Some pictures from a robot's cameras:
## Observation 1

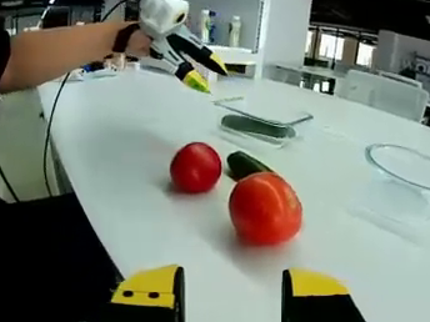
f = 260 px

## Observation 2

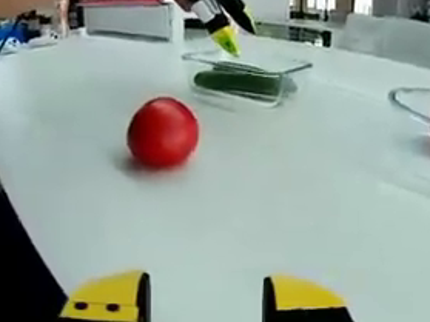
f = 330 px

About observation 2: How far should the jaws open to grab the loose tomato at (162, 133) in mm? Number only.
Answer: 70
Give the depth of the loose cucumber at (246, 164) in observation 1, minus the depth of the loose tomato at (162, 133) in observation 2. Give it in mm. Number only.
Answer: 89
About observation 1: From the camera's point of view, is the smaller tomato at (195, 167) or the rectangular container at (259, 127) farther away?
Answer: rectangular container
